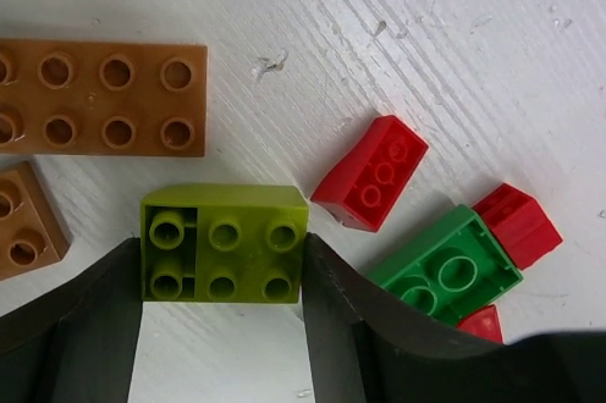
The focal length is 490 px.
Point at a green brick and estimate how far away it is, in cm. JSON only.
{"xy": [218, 242], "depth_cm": 13.4}
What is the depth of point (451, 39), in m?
0.14
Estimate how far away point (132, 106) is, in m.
0.13
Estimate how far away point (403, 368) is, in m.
0.06
